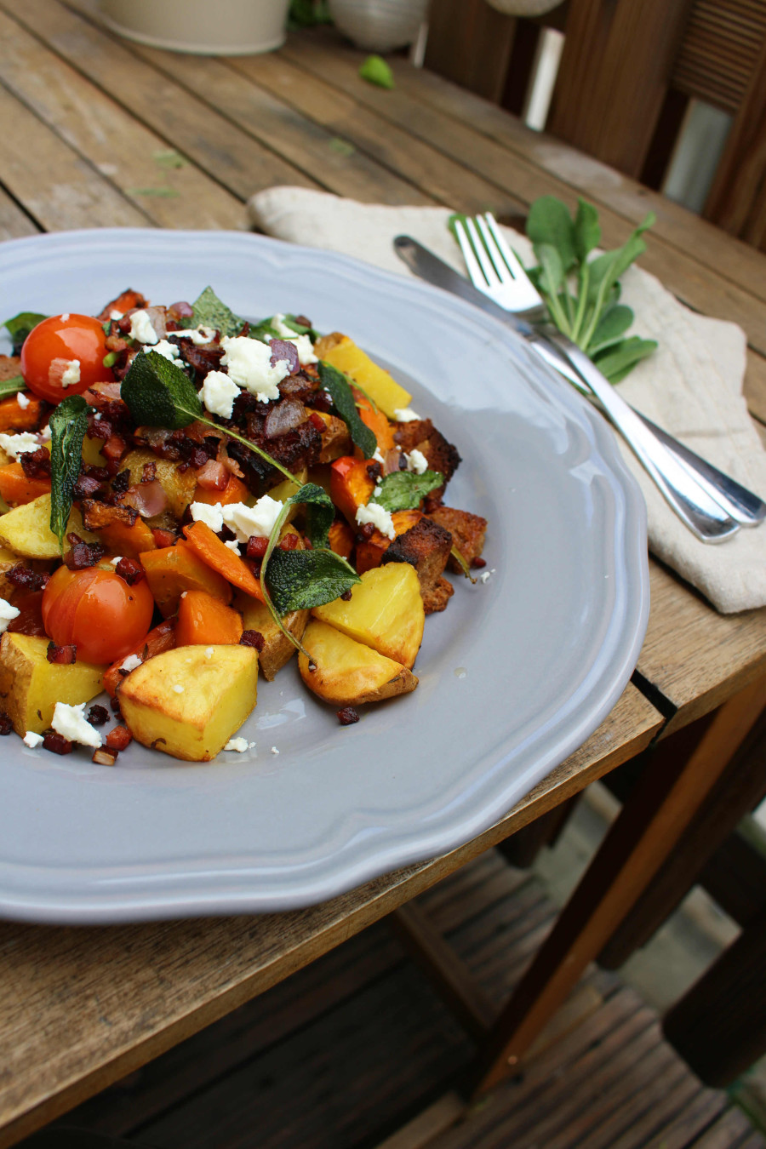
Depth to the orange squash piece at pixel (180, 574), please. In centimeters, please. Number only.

33

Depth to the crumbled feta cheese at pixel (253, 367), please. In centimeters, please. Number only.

35

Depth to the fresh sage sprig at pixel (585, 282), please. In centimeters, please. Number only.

51

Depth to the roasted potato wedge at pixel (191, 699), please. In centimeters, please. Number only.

30

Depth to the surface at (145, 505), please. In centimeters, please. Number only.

34

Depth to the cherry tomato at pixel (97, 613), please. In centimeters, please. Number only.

31

